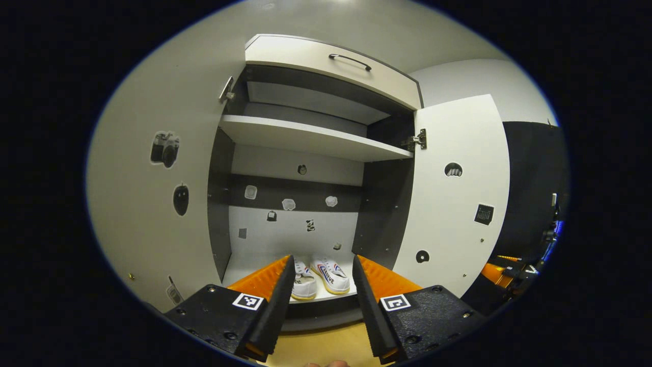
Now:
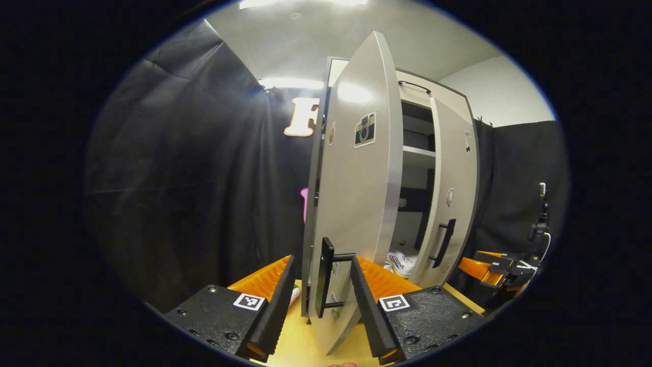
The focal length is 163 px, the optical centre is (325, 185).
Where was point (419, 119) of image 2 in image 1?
[352, 102]
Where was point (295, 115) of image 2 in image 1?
hidden
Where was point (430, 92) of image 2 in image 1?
[369, 70]
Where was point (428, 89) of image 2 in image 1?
[367, 66]
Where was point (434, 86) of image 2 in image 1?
[377, 66]
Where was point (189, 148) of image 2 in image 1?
out of view
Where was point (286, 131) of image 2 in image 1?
hidden
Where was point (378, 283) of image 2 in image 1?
on the gripper
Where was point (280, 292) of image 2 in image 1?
on the gripper
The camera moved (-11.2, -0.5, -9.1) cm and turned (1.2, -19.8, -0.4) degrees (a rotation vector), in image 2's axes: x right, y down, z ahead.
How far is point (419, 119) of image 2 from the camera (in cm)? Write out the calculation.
Same point in image 1: (352, 102)
Lens distortion: too large to triangulate
Estimated depth ≈ 47.0 cm
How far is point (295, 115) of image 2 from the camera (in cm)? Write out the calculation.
Same point in image 1: hidden, so can't triangulate
Estimated depth ≈ 88.2 cm
